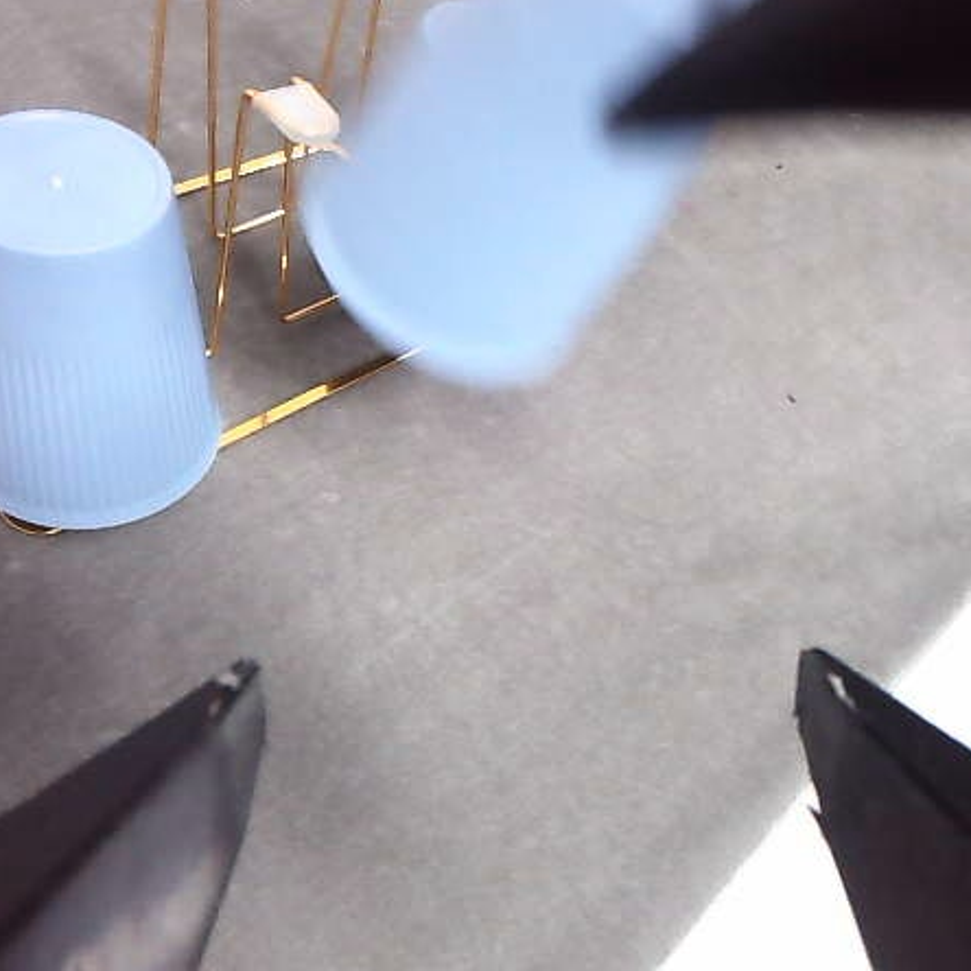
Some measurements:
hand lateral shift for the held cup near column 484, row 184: left by 1.1 cm
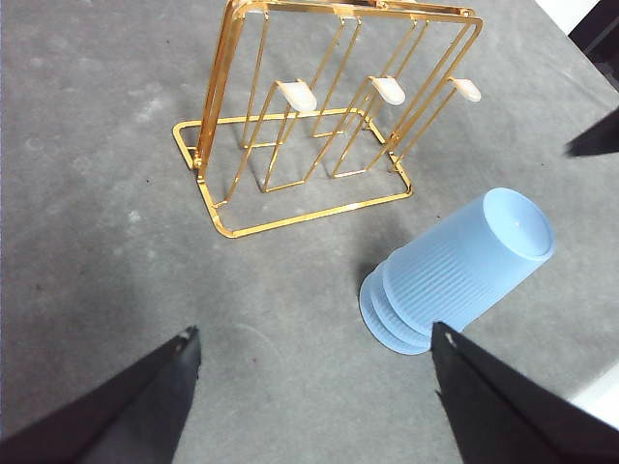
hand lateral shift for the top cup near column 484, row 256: right by 10.7 cm
